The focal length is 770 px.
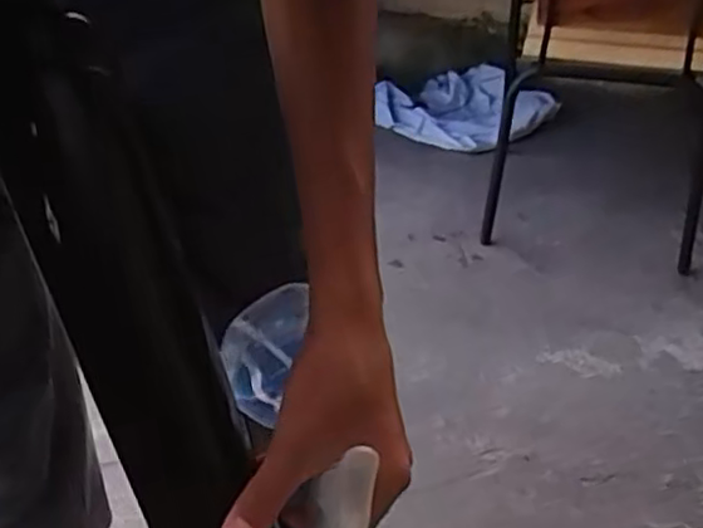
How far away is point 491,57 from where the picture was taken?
2.428 metres

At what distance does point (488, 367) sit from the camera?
1416 millimetres

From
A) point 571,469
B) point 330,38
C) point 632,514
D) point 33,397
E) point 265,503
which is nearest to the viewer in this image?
point 265,503

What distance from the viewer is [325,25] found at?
1.396ft

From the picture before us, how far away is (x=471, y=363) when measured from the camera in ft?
4.689

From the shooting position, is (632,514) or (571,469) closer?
(632,514)

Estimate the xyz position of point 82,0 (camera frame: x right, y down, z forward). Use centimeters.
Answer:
(-17.0, -16.5, 51.7)

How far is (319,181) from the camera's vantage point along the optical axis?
410 millimetres

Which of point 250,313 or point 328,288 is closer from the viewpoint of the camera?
point 328,288

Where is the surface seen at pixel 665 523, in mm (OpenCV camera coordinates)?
(456, 375, 1061)

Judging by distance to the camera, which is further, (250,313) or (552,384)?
(552,384)

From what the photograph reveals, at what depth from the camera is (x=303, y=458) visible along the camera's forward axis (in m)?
0.376

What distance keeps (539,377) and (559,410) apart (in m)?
0.093

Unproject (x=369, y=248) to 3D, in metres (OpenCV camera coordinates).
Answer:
(0.010, -0.007, 0.415)

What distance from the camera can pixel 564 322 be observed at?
4.799 feet

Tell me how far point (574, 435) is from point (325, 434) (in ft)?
3.181

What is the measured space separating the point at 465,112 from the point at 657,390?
128.6 cm

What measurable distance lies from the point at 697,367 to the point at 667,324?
18.1 centimetres

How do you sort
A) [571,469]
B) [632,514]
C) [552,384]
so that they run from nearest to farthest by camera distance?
[632,514]
[571,469]
[552,384]

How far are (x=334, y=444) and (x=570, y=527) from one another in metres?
0.794

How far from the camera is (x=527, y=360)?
4.614 ft

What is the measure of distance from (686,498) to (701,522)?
47mm

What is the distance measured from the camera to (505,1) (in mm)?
2417
